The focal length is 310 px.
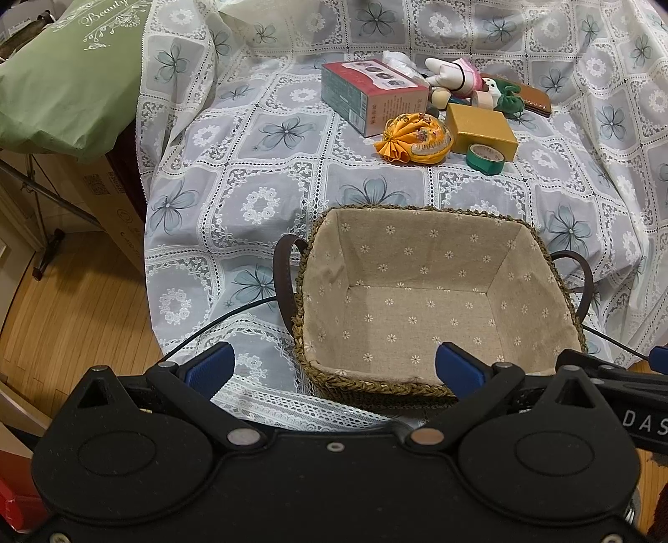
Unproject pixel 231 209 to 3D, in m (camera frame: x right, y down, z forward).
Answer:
(-0.117, -0.070, 0.329)

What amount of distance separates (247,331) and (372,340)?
0.126 meters

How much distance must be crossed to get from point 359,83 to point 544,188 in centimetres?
27.0

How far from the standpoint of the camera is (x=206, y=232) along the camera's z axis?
32.4 cm

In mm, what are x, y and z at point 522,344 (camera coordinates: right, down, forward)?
(188, 73, 268)

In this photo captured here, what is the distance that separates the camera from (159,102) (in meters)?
0.350

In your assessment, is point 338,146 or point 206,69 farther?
point 206,69

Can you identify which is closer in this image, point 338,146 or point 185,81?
point 338,146

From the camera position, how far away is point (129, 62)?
29.1 centimetres

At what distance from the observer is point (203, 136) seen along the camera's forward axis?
0.394 metres

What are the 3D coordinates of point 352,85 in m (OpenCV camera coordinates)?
(0.021, -0.238, 0.346)

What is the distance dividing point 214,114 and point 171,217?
20.5cm

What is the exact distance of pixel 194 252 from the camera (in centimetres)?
34.2

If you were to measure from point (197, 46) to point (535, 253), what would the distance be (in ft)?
1.869

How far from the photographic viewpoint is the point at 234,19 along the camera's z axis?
0.447 meters

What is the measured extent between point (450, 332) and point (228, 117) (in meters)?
0.421

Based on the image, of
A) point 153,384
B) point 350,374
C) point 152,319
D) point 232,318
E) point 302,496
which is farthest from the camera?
point 152,319

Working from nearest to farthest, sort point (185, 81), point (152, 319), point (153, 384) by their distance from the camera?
point (153, 384) → point (152, 319) → point (185, 81)

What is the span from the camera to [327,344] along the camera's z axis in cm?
25.1

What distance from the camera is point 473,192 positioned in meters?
0.315

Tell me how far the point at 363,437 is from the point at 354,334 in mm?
255

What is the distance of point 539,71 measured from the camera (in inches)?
16.66
